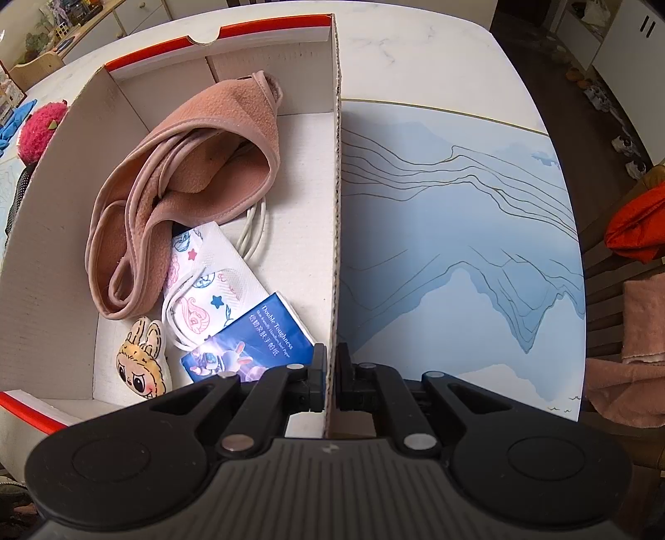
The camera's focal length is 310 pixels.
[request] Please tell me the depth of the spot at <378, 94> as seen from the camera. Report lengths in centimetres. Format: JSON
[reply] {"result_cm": 24.6}
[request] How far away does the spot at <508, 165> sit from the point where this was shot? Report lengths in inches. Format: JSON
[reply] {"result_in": 8.4}
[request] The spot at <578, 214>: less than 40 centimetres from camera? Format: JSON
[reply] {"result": false}
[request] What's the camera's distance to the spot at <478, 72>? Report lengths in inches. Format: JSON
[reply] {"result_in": 10.1}
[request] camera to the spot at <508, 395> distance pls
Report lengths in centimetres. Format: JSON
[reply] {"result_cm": 16.0}
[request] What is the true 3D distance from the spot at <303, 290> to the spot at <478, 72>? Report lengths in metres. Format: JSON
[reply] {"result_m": 0.299}
